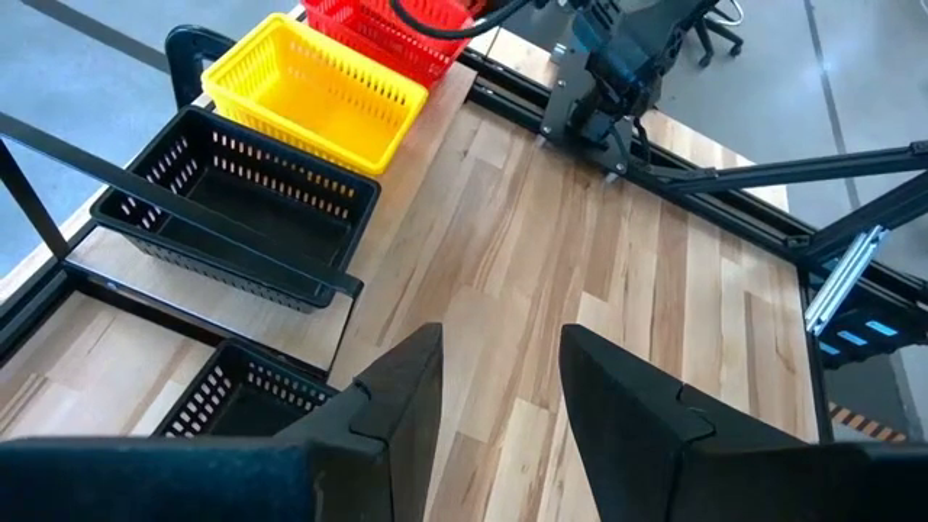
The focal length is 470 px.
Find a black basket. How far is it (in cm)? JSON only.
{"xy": [253, 392], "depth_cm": 36.3}
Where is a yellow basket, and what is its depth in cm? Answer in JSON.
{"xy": [292, 84], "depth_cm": 44.4}
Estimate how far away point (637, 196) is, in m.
0.63
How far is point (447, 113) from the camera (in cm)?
52.1
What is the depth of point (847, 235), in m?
0.60
